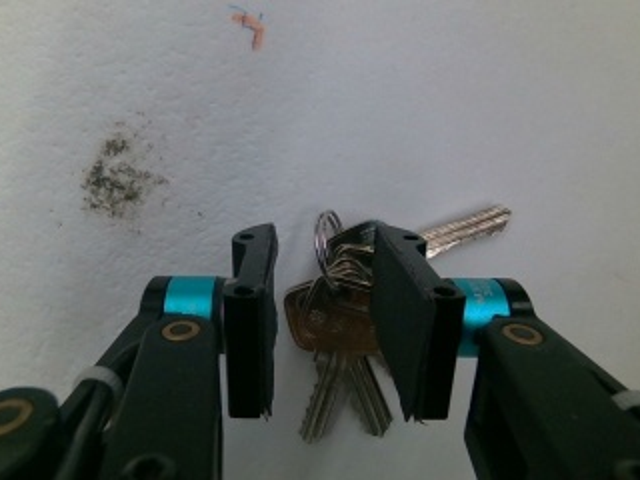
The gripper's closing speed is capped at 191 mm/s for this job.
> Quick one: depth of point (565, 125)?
13.2 cm
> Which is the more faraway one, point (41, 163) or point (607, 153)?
point (607, 153)
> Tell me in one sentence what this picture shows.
A black gripper with teal bands has its two jaws around a bunch of metal keys on a pale surface, with a patch of dark specks and a small orange mark nearby.
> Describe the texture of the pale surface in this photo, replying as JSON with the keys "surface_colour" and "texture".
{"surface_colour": "white-grey", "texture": "slightly bumpy"}
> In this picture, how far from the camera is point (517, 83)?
12.9 cm
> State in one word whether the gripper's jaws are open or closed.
Open
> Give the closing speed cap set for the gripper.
191 mm/s
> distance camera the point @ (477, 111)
12.7 cm
